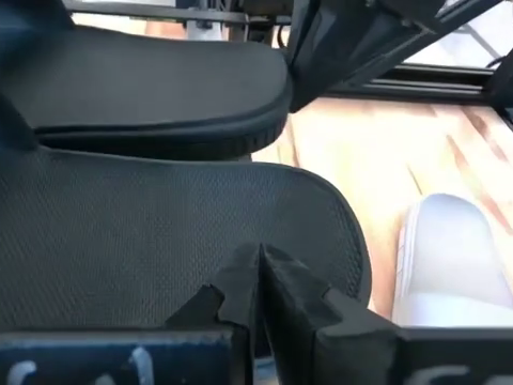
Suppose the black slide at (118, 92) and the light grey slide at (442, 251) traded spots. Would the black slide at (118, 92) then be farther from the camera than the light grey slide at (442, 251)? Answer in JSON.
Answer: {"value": "yes"}
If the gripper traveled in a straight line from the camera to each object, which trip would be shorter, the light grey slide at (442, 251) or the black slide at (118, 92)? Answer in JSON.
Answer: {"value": "the black slide"}
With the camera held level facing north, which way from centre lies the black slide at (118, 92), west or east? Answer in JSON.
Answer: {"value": "west"}
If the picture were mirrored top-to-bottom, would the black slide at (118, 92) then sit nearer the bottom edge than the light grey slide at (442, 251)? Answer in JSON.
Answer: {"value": "yes"}
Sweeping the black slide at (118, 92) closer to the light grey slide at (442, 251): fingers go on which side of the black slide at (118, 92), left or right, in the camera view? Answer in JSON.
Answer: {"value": "left"}
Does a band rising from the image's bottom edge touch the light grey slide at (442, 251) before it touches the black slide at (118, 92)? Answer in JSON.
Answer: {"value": "yes"}
